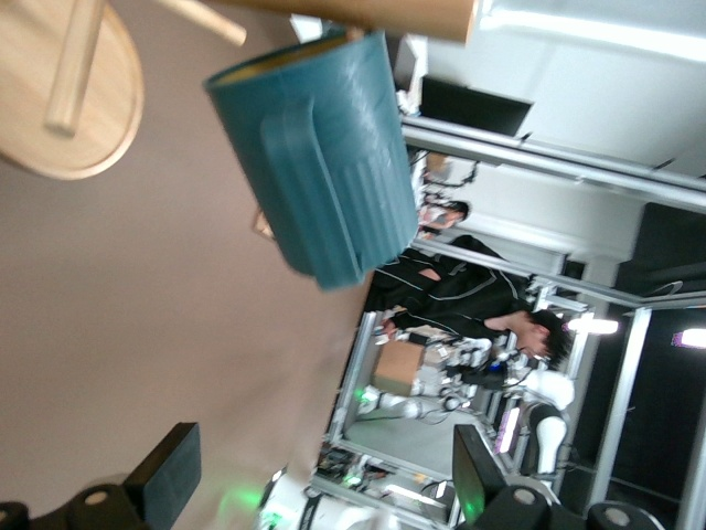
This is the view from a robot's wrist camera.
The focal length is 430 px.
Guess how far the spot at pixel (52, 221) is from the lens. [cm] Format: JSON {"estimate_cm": 33.7}
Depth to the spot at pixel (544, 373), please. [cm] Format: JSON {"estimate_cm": 115.1}
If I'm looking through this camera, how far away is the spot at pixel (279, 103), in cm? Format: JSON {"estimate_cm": 15.3}
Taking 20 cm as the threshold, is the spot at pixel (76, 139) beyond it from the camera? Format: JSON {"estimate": true}
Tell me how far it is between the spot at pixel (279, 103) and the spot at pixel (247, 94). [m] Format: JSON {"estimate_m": 0.012}
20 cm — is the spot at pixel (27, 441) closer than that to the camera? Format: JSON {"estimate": false}
